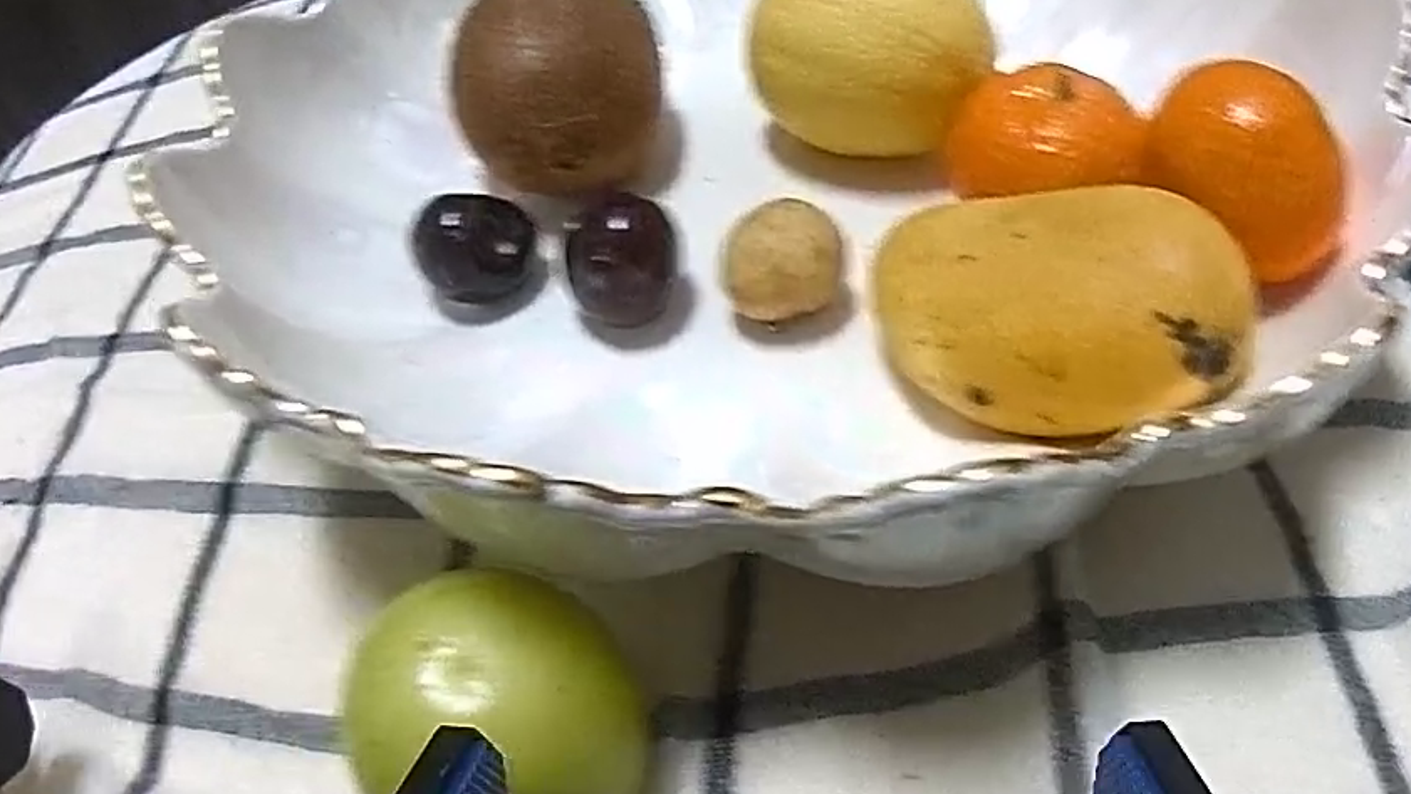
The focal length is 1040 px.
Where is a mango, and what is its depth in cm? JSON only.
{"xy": [1084, 313], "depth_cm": 16.9}
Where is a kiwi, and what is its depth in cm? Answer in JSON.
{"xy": [552, 78], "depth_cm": 22.1}
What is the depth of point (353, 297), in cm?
21.8
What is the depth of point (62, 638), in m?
0.186
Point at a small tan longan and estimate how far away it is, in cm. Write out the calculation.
Pixel: (786, 259)
Edge pixels: (782, 198), (782, 323)
Size in the image = 323 - 198 = 125 px
Physical size ≈ 2.6 cm
Depth = focal length × physical size / size in the image = 1040 × 2.6 / 125 = 21.6 cm
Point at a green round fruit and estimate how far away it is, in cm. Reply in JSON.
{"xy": [515, 660], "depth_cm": 13.9}
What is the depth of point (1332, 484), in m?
0.198
